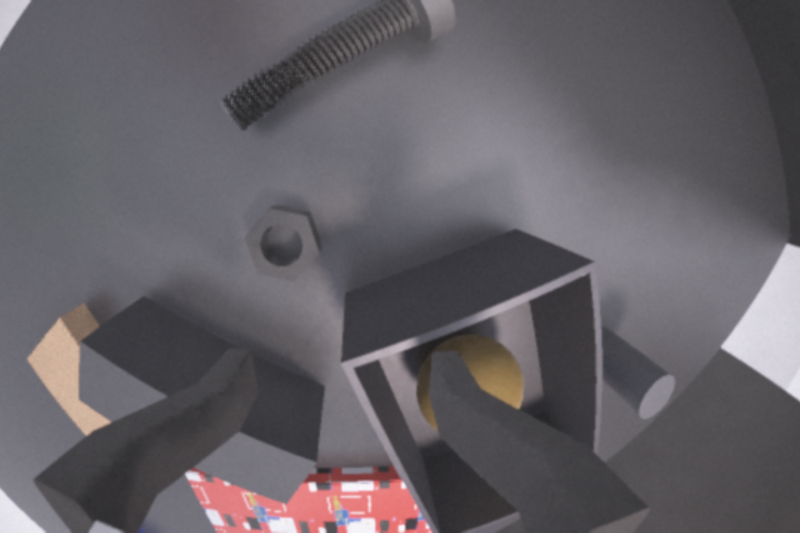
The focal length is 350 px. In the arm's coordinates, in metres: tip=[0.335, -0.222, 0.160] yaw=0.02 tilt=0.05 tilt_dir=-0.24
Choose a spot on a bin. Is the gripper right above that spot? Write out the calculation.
Bin: at (455, 301)
Going straight down, the gripper lands at: (345, 301)
Offset right in the image: about 0.043 m
Offset up in the image: about 0.020 m
Image right, in the arm's axes = (cos(yaw), sin(yaw)) = (cos(0.02), sin(0.02)) = (1.000, 0.020)
Image up, in the arm's axes = (-sin(yaw), cos(yaw)) = (-0.020, 1.000)
Move = offset right * image right + offset up * image up = 0.043 * (1.000, 0.020) + 0.020 * (-0.020, 1.000) = (0.043, 0.021) m
Goal = tip + move = (0.335, -0.222) + (0.043, 0.021) = (0.378, -0.201) m
Distance to move = sqrt(0.043^2 + 0.021^2) = 0.048 m
Lined up (within 0.02 m)? 0.048 >= 0.02, so no
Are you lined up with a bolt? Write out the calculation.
Bolt: at (337, 51)
Going straight down, the gripper lands at: (345, 301)
Offset right in the image: about -0.002 m
Offset up in the image: about 0.122 m
Image right, in the arm's axes = (cos(yaw), sin(yaw)) = (cos(0.02), sin(0.02)) = (1.000, 0.020)
Image up, in the arm's axes = (-sin(yaw), cos(yaw)) = (-0.020, 1.000)
Move = offset right * image right + offset up * image up = -0.002 * (1.000, 0.020) + 0.122 * (-0.020, 1.000) = (-0.004, 0.122) m
Goal = tip + move = (0.335, -0.222) + (-0.004, 0.122) = (0.331, -0.100) m
Distance to move = sqrt((-0.004)^2 + 0.122^2) = 0.122 m
Lined up (within 0.02 m)? 0.122 >= 0.02, so no
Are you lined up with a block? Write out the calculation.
Block: at (175, 360)
Going straight down, the gripper lands at: (345, 301)
Offset right in the image: about -0.085 m
Offset up in the image: about -0.017 m
Image right, in the arm's axes = (cos(yaw), sin(yaw)) = (cos(0.02), sin(0.02)) = (1.000, 0.020)
Image up, in the arm's axes = (-sin(yaw), cos(yaw)) = (-0.020, 1.000)
Move = offset right * image right + offset up * image up = -0.085 * (1.000, 0.020) + (-0.017) * (-0.020, 1.000) = (-0.085, -0.019) m
Goal = tip + move = (0.335, -0.222) + (-0.085, -0.019) = (0.250, -0.241) m
Distance to move = sqrt((-0.085)^2 + (-0.019)^2) = 0.087 m
Lined up (within 0.02 m)? 0.087 >= 0.02, so no
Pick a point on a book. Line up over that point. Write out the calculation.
Book: at (316, 504)
Going straight down, the gripper lands at: (345, 301)
Offset right in the image: about -0.028 m
Offset up in the image: about -0.158 m
Image right, in the arm's axes = (cos(yaw), sin(yaw)) = (cos(0.02), sin(0.02)) = (1.000, 0.020)
Image up, in the arm's axes = (-sin(yaw), cos(yaw)) = (-0.020, 1.000)
Move = offset right * image right + offset up * image up = -0.028 * (1.000, 0.020) + (-0.158) * (-0.020, 1.000) = (-0.025, -0.159) m
Goal = tip + move = (0.335, -0.222) + (-0.025, -0.159) = (0.310, -0.381) m
Distance to move = sqrt((-0.025)^2 + (-0.159)^2) = 0.161 m
Already lined up (within 0.02 m)? 0.161 >= 0.02, so no
